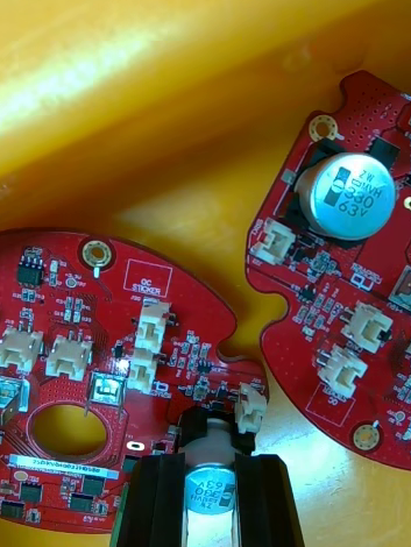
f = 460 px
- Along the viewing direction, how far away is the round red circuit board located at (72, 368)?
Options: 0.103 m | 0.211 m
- 0.103 m
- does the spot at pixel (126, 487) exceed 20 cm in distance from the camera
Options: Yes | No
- No
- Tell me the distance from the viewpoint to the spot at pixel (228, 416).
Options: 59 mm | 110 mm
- 110 mm
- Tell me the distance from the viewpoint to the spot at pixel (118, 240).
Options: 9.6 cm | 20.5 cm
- 9.6 cm
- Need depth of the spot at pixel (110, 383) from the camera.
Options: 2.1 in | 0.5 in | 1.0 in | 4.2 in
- 4.2 in
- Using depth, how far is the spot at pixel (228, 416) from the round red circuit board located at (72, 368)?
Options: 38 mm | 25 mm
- 38 mm
